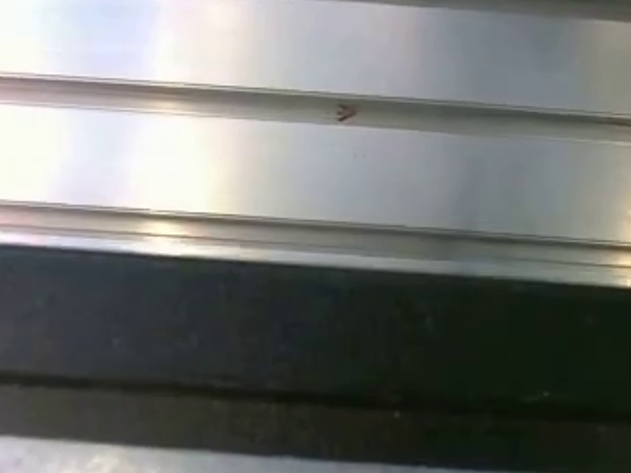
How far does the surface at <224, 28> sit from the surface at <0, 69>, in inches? 2.7
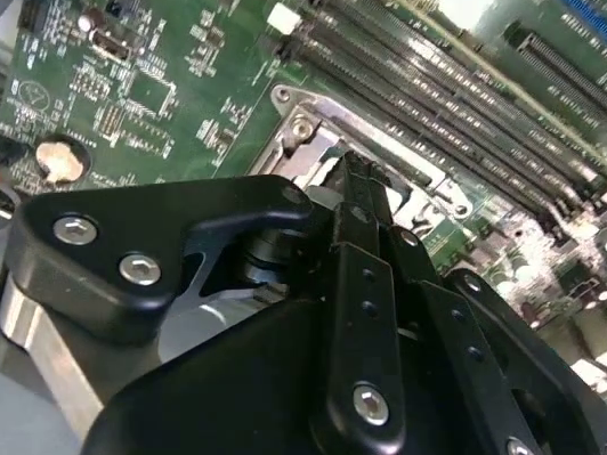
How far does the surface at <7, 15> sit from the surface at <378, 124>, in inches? 6.1
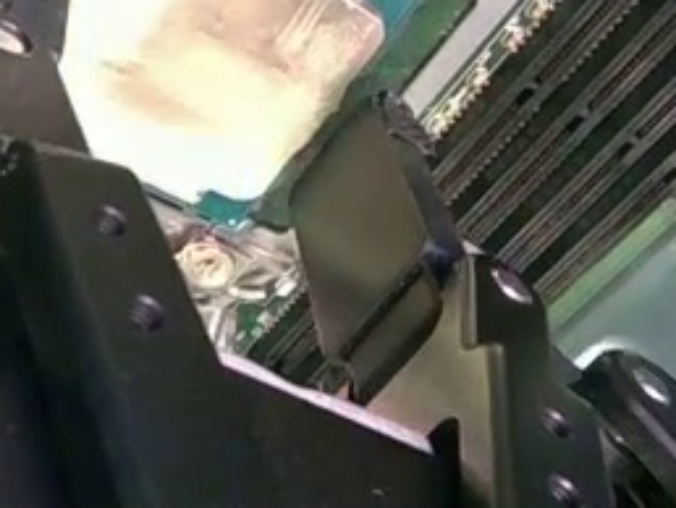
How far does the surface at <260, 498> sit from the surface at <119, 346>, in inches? 0.6
